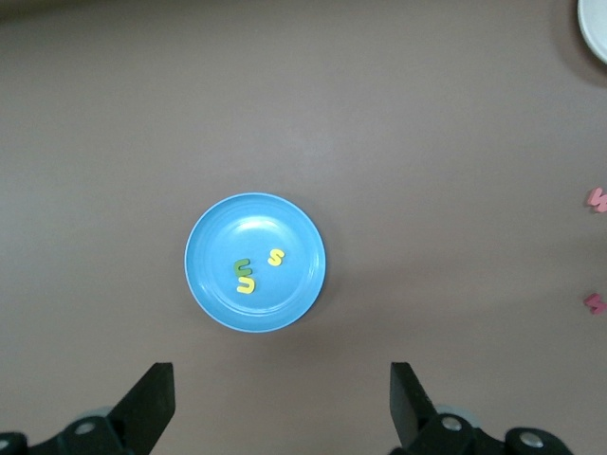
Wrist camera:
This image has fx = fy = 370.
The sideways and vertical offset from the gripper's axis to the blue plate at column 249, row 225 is 72 millimeters to the left and 39 millimeters up.
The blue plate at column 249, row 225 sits 530 millimeters from the camera.
